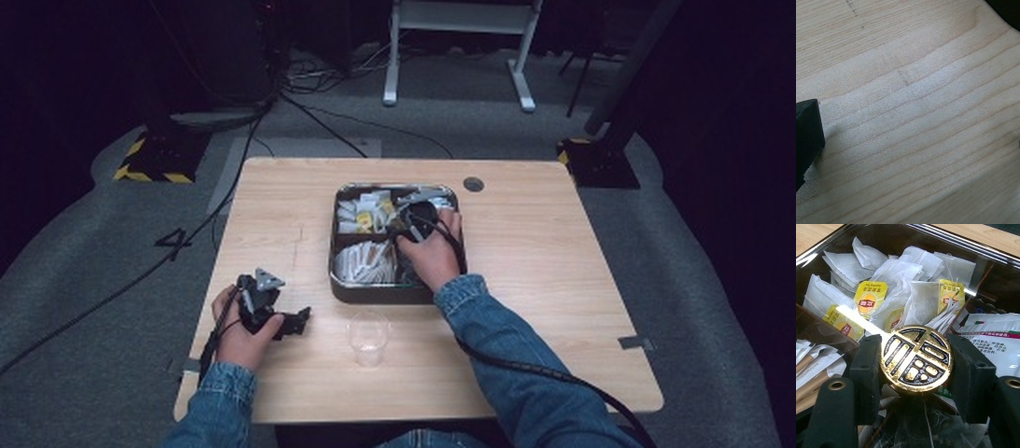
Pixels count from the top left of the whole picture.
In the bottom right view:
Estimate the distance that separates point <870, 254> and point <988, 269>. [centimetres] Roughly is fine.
11 cm

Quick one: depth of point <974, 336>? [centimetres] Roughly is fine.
16 cm

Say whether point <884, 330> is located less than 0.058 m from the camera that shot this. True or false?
false

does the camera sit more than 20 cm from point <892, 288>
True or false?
false

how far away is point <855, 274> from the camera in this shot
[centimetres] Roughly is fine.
17 cm

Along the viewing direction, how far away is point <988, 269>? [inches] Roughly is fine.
7 in

